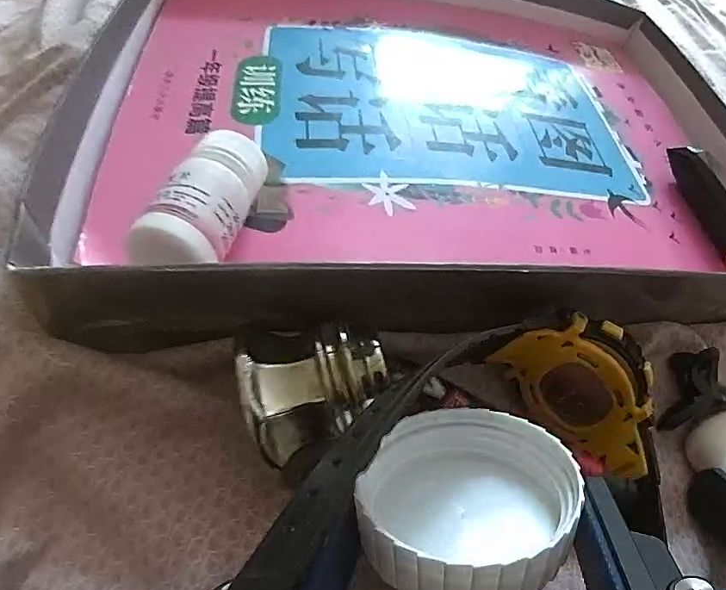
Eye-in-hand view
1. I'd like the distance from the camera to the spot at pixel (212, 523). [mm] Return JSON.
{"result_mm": 121}
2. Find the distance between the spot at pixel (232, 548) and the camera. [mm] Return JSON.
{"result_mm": 118}
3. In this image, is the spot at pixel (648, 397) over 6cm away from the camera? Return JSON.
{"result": true}
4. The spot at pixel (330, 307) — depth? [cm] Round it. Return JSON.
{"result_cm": 14}
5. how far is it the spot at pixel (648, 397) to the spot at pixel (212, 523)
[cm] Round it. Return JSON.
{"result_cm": 13}
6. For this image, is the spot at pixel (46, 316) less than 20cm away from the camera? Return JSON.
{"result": true}
